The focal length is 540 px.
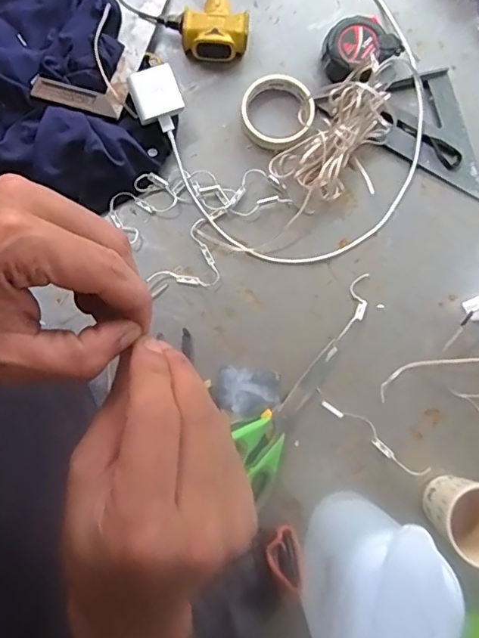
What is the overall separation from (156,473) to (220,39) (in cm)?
58.3

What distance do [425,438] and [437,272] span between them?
0.629 ft

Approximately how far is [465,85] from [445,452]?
0.451m

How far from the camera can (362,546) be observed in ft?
1.579

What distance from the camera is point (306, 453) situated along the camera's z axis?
2.132 ft

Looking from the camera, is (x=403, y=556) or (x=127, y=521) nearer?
(x=127, y=521)

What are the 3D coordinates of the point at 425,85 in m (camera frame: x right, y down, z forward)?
(0.239, -0.300, 0.679)

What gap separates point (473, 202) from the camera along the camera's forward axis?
0.674m

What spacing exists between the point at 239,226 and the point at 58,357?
45.9 centimetres

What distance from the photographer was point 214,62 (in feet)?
2.215

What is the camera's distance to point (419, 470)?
0.645m

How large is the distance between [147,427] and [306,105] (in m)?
0.548

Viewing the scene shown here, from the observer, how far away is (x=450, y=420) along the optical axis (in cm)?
65.9

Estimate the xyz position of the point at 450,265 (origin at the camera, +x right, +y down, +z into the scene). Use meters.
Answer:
(0.252, -0.067, 0.669)

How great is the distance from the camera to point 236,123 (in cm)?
67.2

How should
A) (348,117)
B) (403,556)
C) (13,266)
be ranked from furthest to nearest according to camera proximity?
1. (348,117)
2. (403,556)
3. (13,266)

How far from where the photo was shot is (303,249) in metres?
0.663

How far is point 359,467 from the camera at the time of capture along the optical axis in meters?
0.656

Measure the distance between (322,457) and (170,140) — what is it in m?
0.417

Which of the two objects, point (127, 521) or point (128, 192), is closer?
point (127, 521)

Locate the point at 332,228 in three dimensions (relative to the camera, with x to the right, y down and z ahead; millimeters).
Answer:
(113, -113, 667)

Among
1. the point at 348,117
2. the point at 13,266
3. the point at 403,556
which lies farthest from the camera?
the point at 348,117

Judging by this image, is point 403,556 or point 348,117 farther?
point 348,117
